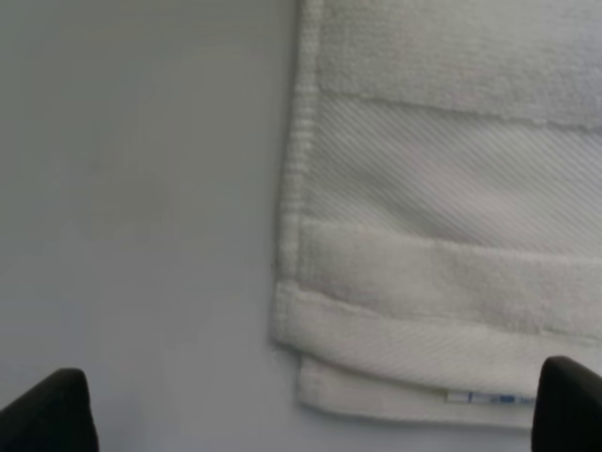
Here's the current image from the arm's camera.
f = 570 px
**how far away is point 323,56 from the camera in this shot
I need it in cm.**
~12.6 cm

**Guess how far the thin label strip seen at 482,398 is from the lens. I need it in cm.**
~15.0 cm

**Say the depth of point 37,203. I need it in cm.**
~14.2 cm

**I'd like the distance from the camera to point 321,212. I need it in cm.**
~13.6 cm

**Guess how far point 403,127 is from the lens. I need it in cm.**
~12.9 cm

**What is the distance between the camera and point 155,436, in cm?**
~16.2 cm

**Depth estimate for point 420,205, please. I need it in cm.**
~13.4 cm

